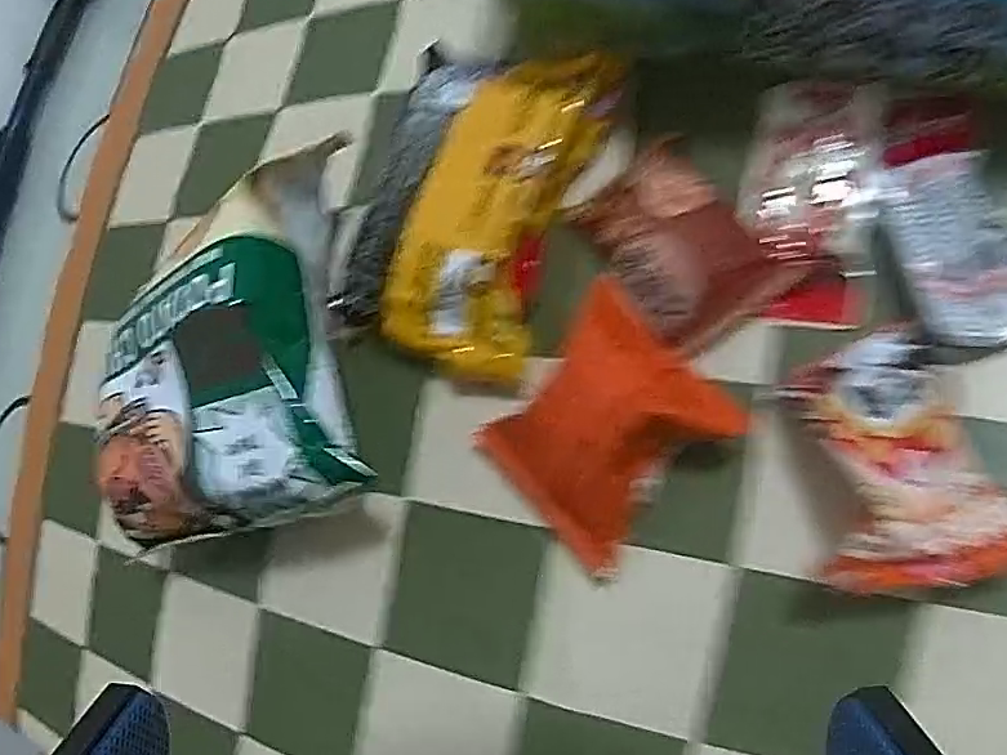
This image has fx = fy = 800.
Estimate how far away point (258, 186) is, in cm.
33.3
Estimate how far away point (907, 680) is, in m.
0.265
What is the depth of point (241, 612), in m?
0.410
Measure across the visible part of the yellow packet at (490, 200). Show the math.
Real size ~ 6.0 cm
Edge pixels: (425, 176), (550, 222)
Size in pixels = sqrt((550 - 425)**2 + (222 - 176)**2) = 133 px
